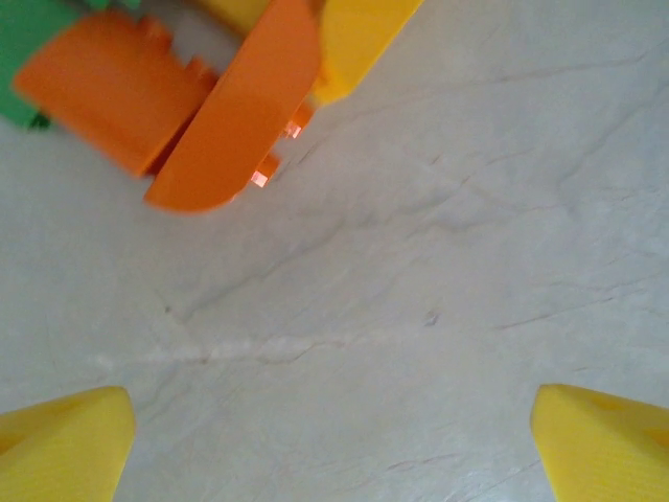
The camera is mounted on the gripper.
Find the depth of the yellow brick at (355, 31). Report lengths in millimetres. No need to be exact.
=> 101 millimetres
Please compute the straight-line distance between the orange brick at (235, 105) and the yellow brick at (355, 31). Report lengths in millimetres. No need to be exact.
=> 35 millimetres
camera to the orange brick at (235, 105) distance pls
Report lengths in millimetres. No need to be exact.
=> 99 millimetres
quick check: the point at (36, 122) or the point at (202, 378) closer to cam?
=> the point at (36, 122)
